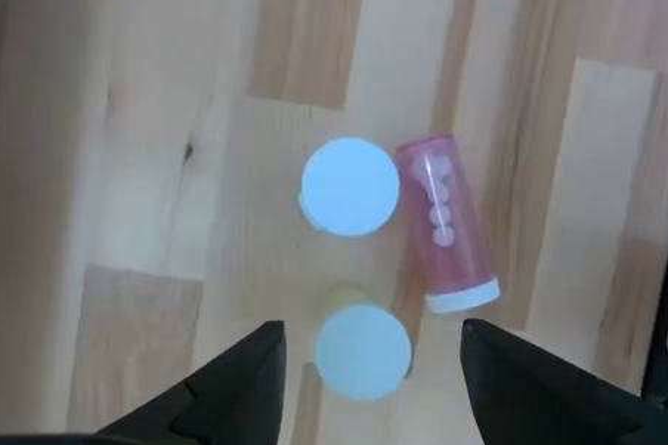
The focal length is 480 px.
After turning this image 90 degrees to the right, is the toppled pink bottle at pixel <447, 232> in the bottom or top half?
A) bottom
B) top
A
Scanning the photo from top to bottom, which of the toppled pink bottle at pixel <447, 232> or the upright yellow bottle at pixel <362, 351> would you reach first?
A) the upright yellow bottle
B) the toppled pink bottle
B
